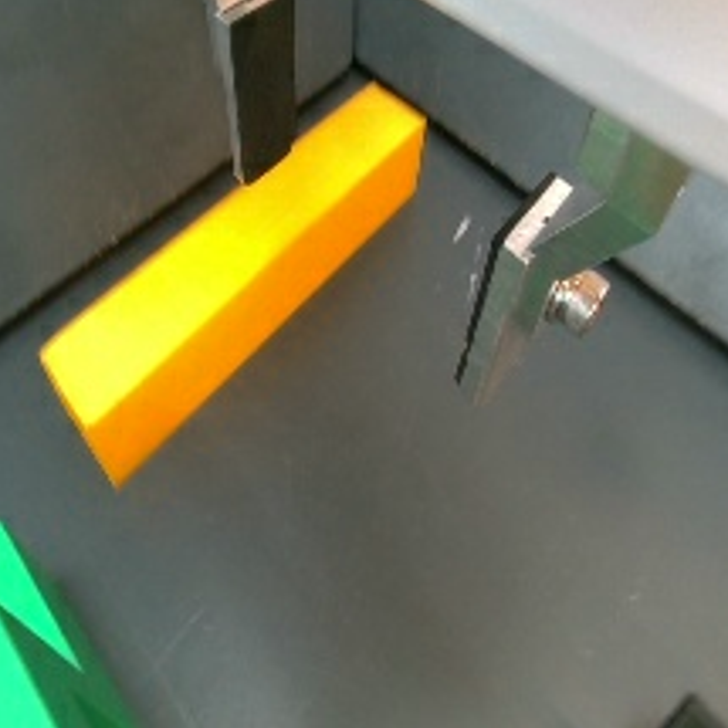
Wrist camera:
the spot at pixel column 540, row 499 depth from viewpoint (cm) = 22.9
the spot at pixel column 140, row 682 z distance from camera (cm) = 18.2
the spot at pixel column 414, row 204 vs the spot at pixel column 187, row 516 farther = spot at pixel column 414, row 204
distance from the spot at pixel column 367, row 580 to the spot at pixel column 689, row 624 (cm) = 12.4
